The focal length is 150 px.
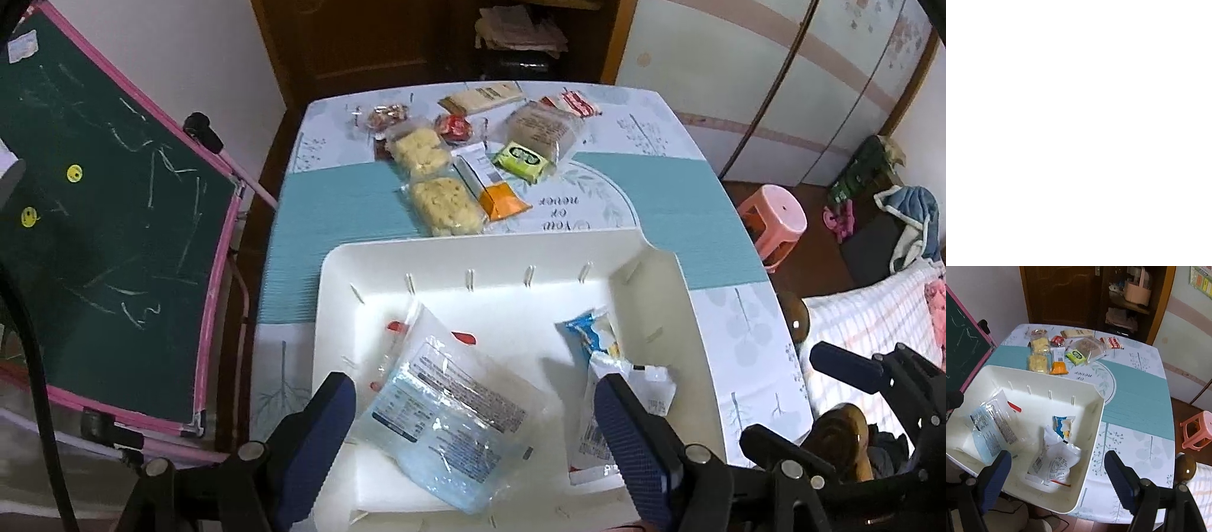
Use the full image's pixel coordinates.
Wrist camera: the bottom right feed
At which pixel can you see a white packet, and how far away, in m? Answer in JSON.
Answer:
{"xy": [1055, 463], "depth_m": 0.231}

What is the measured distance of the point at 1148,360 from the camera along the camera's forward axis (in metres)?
0.507

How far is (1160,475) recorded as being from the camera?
278 millimetres

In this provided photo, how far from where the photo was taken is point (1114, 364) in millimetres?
468

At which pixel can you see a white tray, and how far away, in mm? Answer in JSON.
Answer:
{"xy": [1095, 430], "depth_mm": 262}

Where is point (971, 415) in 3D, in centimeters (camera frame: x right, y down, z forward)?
(-23.6, 3.3, 25.8)

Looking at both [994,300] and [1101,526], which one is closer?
[1101,526]

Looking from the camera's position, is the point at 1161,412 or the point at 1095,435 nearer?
the point at 1095,435

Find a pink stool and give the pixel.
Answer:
(1199, 430)

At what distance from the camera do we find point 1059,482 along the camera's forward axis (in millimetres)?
259

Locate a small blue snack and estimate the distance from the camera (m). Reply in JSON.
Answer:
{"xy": [1063, 426], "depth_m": 0.304}

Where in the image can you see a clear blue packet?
(993, 427)

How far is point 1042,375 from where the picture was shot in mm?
311

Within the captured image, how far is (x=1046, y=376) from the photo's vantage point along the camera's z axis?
1.021 ft

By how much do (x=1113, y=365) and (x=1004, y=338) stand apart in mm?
1232

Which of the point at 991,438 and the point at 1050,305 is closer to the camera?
the point at 991,438

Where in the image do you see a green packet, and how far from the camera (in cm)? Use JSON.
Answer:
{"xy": [1076, 356], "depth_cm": 45.2}

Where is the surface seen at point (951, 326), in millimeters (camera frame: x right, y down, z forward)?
(-588, -377, 434)

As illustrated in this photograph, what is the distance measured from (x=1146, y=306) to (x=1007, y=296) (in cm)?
121.1

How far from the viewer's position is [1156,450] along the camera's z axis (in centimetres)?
31.4

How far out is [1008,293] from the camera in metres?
1.009

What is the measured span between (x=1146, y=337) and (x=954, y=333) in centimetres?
115.8

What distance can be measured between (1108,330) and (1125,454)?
3.782 feet
